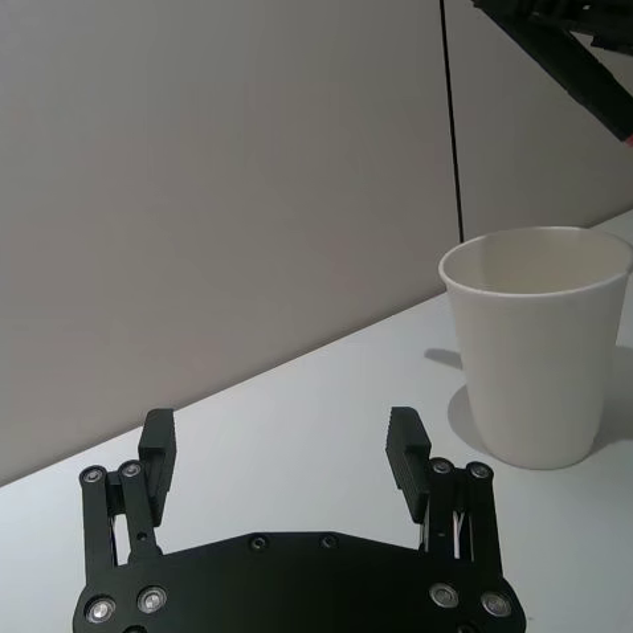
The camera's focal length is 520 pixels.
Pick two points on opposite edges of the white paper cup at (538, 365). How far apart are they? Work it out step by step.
True size ≈ 13.2 cm
Edges: (538, 228), (538, 468)
Size in the image = 468 - 228 = 240 px
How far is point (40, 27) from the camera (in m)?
0.306
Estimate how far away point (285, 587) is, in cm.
10.5
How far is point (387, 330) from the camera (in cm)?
46.1
